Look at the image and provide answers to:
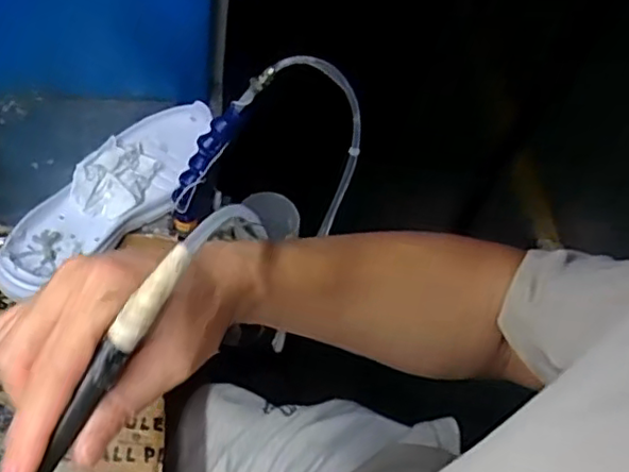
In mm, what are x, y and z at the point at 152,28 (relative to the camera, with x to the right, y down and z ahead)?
(-182, -234, 718)

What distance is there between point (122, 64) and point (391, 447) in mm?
503

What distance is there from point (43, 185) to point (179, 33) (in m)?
0.230

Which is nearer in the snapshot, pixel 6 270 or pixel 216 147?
pixel 6 270

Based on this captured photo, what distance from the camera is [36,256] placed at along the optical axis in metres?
0.581

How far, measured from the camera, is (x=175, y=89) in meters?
0.786

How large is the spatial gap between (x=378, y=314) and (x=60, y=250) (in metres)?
0.338

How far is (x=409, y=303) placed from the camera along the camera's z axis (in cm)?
39.8

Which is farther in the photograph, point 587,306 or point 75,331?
point 587,306

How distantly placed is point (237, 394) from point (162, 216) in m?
0.212

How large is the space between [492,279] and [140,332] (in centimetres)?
22.5

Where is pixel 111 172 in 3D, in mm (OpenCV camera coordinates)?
(-206, -64, 643)

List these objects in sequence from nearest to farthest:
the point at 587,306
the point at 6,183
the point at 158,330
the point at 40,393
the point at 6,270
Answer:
the point at 40,393, the point at 158,330, the point at 587,306, the point at 6,270, the point at 6,183

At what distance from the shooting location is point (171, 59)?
0.754 m

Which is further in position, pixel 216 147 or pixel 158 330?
pixel 216 147

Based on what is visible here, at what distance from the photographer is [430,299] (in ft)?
1.318

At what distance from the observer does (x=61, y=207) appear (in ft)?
2.013

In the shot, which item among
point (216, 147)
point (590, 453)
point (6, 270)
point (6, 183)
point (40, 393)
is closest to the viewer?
point (590, 453)

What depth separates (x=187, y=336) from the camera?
0.297 m

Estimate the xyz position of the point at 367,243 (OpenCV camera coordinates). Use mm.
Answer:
(29, 4, 404)

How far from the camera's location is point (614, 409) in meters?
0.230

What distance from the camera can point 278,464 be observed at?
609 millimetres

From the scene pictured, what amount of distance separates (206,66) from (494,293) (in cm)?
48.5
